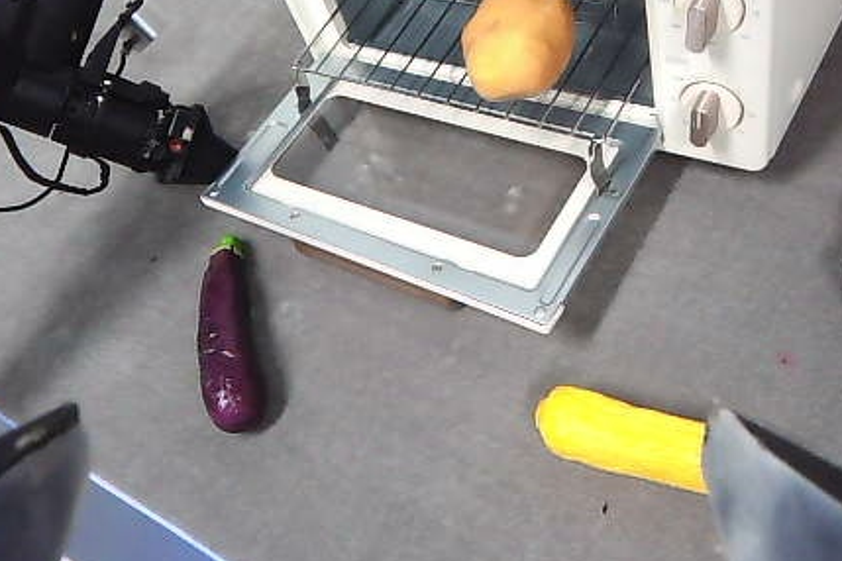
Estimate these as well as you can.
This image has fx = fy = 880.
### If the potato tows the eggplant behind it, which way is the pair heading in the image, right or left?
Right

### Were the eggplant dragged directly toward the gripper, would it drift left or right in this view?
Right

